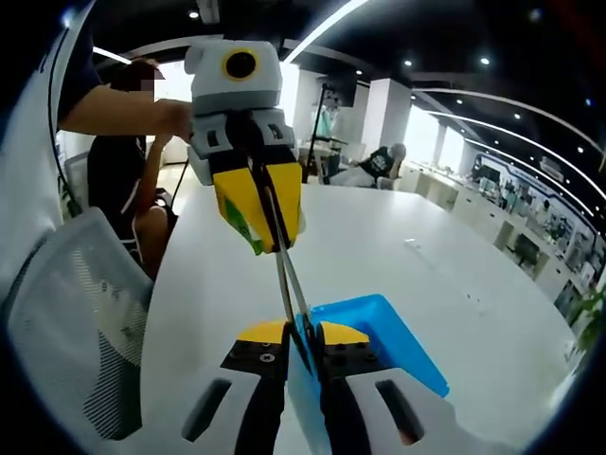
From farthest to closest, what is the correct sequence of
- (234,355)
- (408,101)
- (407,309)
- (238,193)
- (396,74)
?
(408,101)
(396,74)
(407,309)
(238,193)
(234,355)

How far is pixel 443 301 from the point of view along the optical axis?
0.307 meters

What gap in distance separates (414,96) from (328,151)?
11.166 feet

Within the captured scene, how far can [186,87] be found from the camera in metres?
2.498

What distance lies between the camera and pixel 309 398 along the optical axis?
15.8 centimetres

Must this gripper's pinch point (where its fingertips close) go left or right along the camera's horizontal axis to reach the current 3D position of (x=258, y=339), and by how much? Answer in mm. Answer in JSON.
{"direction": "left", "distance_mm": 25}

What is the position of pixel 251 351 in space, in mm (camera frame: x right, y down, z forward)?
(-23, 51, 73)

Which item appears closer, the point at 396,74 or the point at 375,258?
the point at 375,258

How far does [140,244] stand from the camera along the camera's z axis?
51.7cm

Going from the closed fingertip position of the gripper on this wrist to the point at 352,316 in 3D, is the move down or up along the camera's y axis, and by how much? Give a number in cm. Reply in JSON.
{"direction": "down", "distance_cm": 4.8}

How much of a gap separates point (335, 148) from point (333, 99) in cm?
70.3

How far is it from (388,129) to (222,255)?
13.831ft

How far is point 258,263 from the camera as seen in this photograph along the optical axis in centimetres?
34.6

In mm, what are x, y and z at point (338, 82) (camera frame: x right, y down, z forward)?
(320, -1405, 1486)

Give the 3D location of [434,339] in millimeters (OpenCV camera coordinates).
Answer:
(203, 168, 231)

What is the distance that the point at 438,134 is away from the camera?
12.470ft

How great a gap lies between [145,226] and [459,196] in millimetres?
2975

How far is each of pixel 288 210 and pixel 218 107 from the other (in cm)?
11.2

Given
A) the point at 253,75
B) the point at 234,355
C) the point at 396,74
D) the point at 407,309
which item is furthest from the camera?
the point at 396,74

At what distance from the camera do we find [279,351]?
7.5cm

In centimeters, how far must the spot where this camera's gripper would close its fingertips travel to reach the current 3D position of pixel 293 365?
11.5

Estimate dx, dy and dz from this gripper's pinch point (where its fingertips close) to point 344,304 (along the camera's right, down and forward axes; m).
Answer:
(0.044, 0.025, 0.101)

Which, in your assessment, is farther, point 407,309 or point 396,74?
point 396,74

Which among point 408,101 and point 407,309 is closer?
point 407,309

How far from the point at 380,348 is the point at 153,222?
719 mm

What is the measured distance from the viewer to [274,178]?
0.356ft

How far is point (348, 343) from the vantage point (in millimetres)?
80
